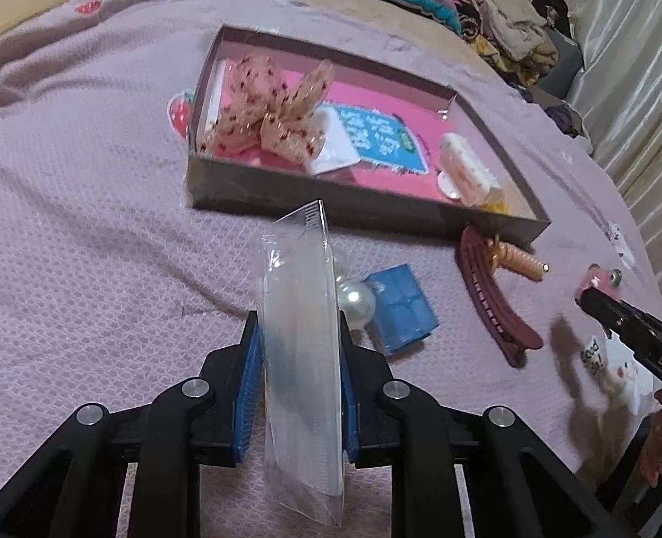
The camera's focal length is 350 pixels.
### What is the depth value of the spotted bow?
About 21.1 centimeters.

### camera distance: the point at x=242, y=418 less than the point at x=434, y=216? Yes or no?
Yes.

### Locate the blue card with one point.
x=380, y=137

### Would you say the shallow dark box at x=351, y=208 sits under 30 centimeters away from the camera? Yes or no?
Yes.

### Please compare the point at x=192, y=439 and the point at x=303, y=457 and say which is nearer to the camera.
The point at x=192, y=439.

